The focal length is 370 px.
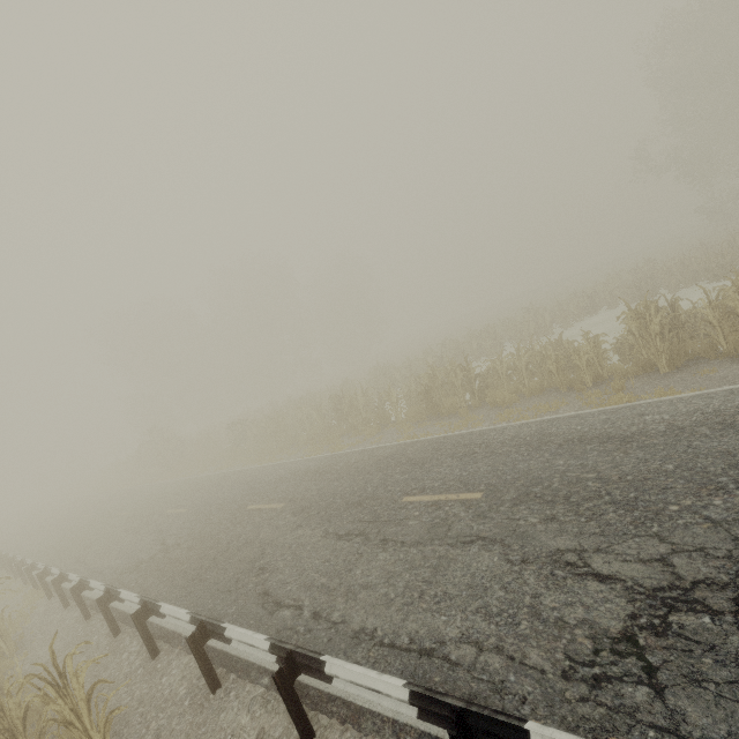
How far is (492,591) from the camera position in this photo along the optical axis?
15.0 ft

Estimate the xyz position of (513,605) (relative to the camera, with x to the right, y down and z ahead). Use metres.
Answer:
(1.66, 2.73, 4.27)

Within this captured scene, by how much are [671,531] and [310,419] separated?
1644 centimetres

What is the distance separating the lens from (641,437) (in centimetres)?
654

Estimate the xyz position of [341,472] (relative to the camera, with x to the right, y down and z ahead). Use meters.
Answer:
(-0.85, 3.09, 11.05)

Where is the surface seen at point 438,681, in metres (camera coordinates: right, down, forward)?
(0.71, 3.22, 3.81)

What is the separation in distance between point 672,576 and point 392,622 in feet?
10.5

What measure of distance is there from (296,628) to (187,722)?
1.63 m

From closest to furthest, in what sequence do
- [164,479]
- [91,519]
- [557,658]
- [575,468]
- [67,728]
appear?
[557,658]
[67,728]
[575,468]
[91,519]
[164,479]

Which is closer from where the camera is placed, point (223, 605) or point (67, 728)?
point (67, 728)

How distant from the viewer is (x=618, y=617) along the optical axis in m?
3.66

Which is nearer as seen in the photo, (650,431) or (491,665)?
(491,665)

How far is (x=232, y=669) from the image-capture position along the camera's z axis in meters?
5.29

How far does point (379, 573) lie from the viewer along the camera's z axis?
5.78 meters

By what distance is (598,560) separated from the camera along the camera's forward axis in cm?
436

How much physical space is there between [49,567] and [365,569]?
35.9 feet

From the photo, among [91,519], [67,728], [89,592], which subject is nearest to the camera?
[67,728]

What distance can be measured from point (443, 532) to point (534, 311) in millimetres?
20712

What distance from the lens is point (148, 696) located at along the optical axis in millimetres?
5531

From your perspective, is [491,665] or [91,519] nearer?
[491,665]

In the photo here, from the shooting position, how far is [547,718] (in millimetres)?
3127

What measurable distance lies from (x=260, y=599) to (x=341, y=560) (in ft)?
5.04
